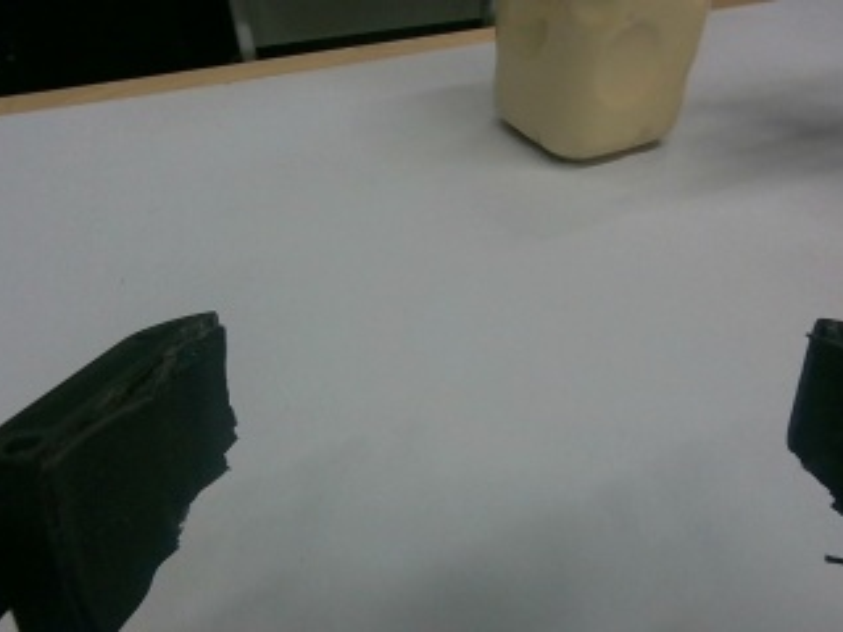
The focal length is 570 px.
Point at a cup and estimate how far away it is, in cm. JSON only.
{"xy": [596, 69], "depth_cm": 25.7}
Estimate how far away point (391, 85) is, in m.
0.374
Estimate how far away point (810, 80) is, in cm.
38.8
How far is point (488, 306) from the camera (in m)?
0.214
